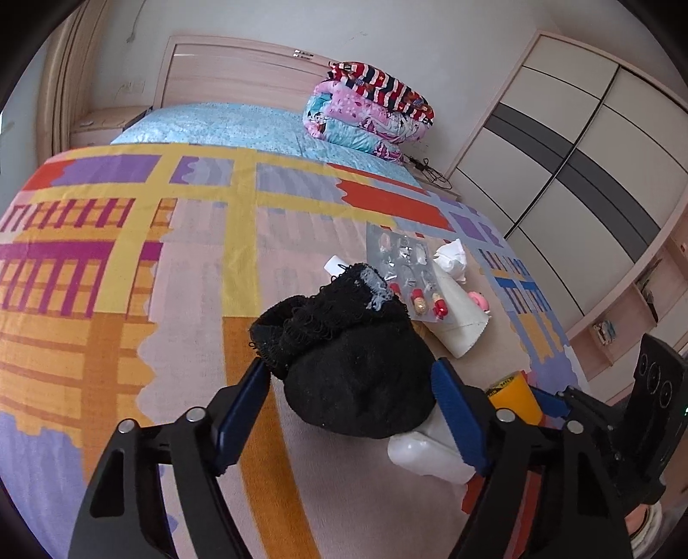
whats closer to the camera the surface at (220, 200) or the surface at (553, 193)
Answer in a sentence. The surface at (220, 200) is the nearer one.
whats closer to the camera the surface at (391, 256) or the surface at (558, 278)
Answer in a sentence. The surface at (391, 256) is the nearer one.
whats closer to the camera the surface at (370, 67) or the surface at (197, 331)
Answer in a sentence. The surface at (197, 331) is the nearer one.
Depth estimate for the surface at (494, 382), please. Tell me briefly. 8.1 inches.
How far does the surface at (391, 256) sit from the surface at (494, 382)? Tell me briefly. 5.9 inches
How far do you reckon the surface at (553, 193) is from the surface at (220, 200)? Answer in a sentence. It's about 76.9 inches.
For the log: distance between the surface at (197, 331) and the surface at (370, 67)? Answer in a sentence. My estimate is 59.9 inches.
